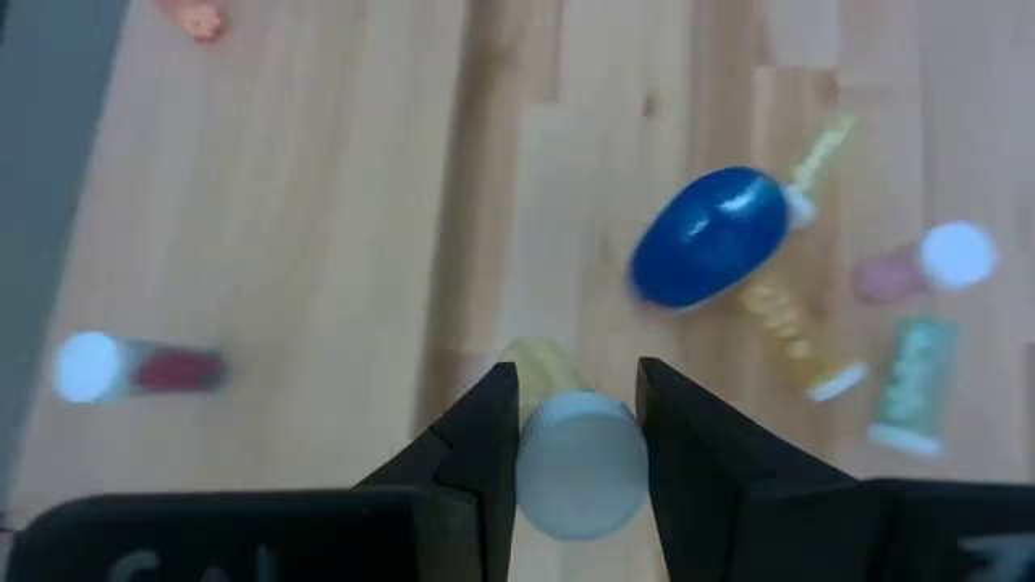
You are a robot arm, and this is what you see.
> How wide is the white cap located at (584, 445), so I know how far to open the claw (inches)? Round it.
1
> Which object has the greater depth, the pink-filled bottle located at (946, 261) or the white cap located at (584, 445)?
pink-filled bottle
